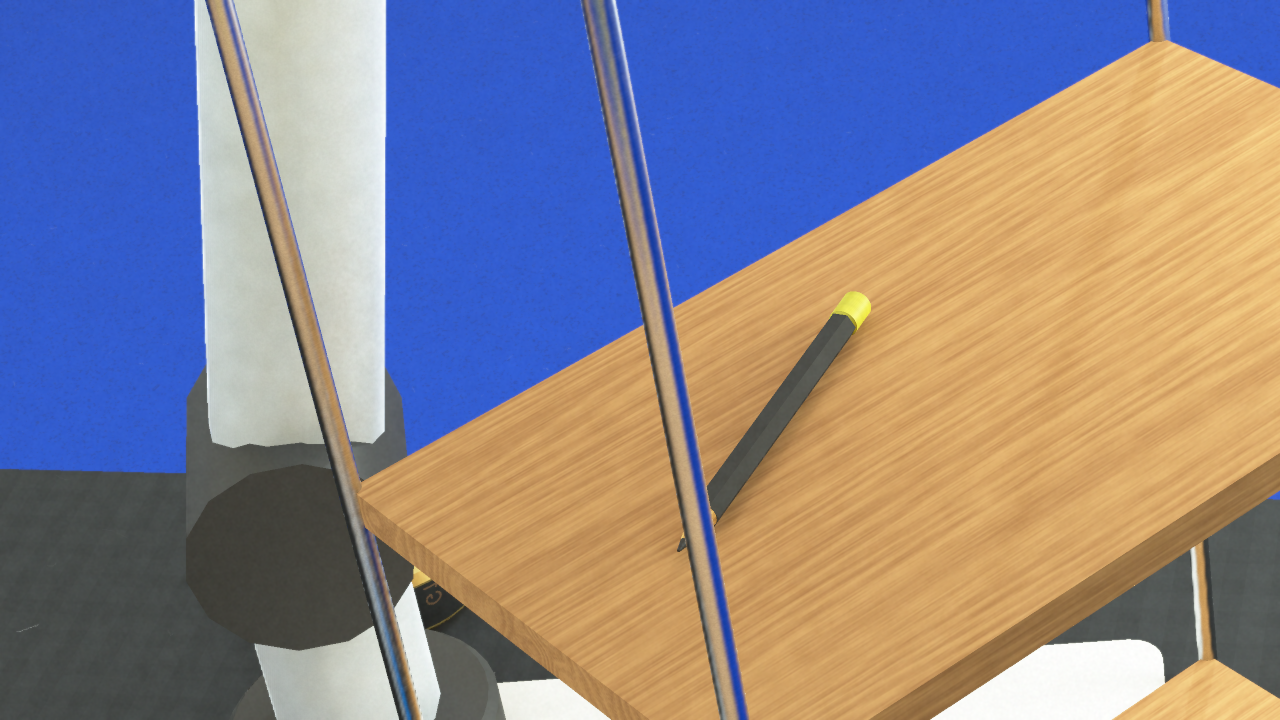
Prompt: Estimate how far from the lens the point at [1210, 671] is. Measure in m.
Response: 1.38 m

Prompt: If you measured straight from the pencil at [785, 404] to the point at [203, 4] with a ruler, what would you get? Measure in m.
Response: 0.31 m

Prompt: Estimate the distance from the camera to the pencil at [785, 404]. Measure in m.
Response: 1.04 m

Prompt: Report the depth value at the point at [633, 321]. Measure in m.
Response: 3.08 m

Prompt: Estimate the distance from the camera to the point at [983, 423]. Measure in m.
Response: 1.03 m

